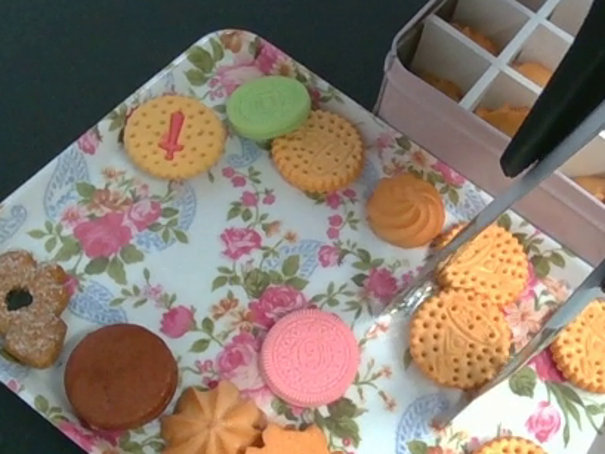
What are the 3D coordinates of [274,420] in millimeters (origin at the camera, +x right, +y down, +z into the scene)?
(-12, 86, 284)

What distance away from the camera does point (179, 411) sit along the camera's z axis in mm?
279

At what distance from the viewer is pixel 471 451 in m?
0.282

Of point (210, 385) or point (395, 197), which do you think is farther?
point (395, 197)

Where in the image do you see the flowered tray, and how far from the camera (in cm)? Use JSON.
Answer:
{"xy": [237, 259], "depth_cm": 31.8}

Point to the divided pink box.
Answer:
(494, 163)

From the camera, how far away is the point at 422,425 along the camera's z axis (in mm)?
286

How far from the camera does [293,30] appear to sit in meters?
0.393

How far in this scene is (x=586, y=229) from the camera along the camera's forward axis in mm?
302

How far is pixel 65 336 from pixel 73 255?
0.134ft

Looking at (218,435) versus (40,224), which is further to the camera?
(40,224)

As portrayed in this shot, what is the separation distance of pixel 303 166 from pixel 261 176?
0.078ft

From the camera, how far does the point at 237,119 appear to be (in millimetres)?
342

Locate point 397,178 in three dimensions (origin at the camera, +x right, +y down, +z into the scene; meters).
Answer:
(0.050, -0.025, 0.336)

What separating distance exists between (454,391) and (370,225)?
9.3 cm

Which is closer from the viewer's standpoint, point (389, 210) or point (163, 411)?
point (163, 411)

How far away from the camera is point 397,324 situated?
0.308m

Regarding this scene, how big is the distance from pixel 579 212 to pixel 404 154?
9.7 centimetres

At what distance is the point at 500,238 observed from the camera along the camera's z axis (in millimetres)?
323
